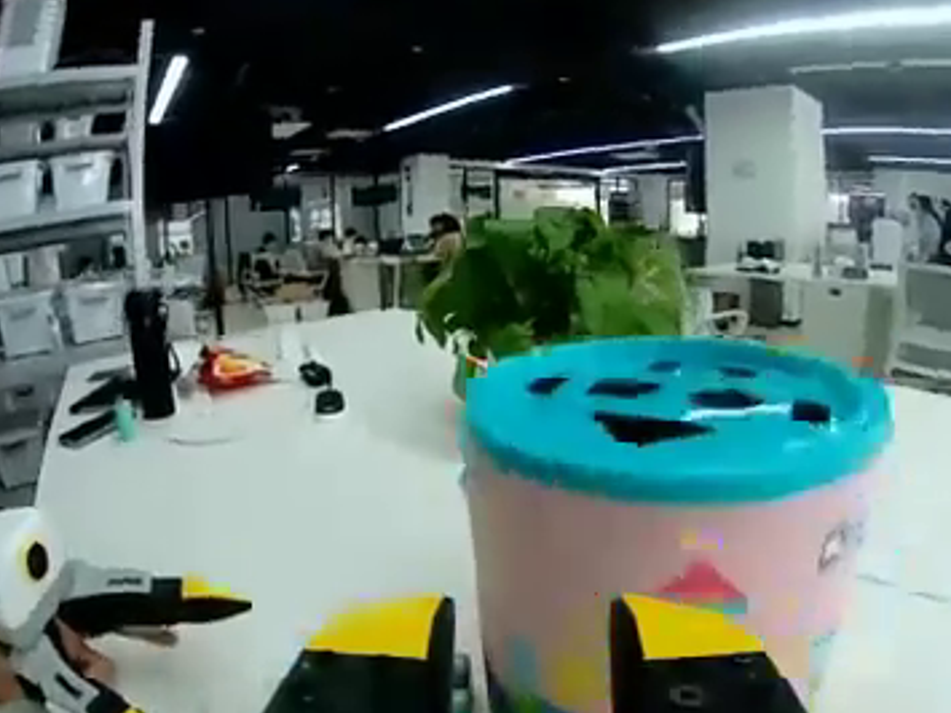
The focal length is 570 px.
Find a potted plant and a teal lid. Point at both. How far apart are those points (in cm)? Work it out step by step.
Potted plant: pixel (553, 280), depth ≈ 64.2 cm
Teal lid: pixel (676, 422), depth ≈ 21.1 cm
Gap in the image plane ≈ 10.6 cm
Depth gap = 64.2 - 21.1 = 43.1 cm
Distance = √(gap in the image plane² + depth gap²) = √(10.6² + 43.1²) = 44.4 cm
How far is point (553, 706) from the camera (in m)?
0.205
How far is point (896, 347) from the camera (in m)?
2.272
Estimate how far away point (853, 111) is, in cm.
460.2
